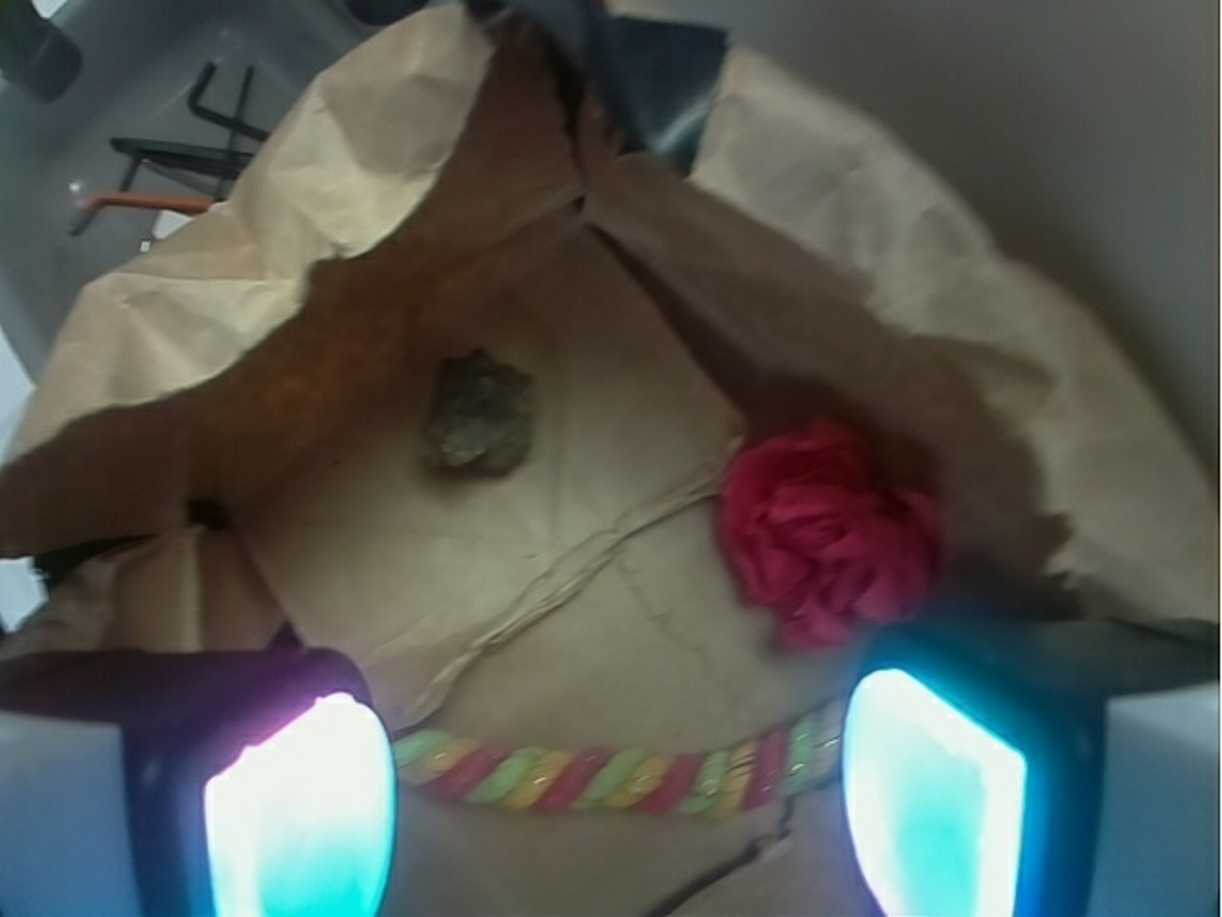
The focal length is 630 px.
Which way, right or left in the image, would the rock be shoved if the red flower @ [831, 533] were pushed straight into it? left
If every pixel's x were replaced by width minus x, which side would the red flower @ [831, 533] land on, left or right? left
